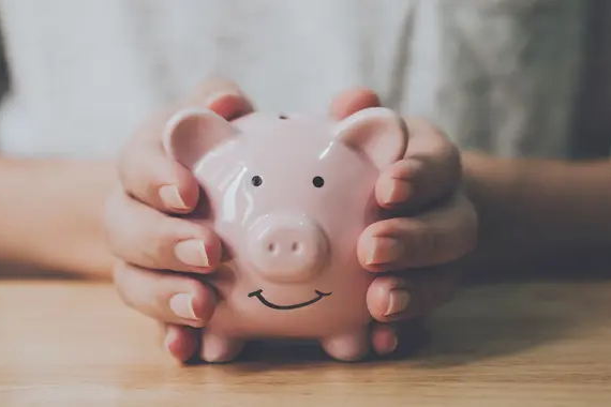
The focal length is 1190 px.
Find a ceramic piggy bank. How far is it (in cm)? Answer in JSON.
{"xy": [287, 222], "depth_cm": 35.7}
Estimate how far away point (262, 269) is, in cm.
36.1
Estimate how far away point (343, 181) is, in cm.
36.5
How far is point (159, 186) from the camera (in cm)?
37.1
